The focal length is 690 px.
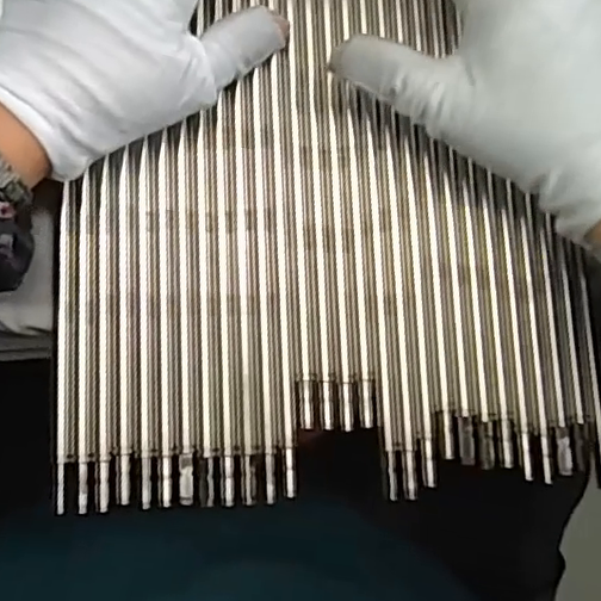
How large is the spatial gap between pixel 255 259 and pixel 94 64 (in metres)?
0.096

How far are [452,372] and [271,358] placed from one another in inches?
2.90

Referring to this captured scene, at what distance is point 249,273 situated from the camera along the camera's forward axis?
0.284 meters

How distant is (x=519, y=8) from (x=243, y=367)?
169 mm

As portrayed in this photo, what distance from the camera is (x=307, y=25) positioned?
0.951ft

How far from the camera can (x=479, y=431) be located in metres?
0.283

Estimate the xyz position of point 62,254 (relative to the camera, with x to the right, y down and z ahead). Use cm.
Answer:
(-9.5, -2.0, 28.3)

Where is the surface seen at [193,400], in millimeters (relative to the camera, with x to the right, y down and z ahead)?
(-41, 37, 282)

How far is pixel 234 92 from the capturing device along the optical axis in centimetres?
28.8

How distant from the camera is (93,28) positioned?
0.238 meters

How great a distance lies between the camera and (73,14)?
239 mm

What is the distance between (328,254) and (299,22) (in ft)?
0.335

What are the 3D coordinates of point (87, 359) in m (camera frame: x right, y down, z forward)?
(-0.083, 0.021, 0.281)

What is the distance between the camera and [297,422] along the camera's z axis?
0.281 metres

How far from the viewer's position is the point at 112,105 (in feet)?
0.794

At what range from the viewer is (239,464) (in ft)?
0.921

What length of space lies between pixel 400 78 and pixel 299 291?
3.68 inches

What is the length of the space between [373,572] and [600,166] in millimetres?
181
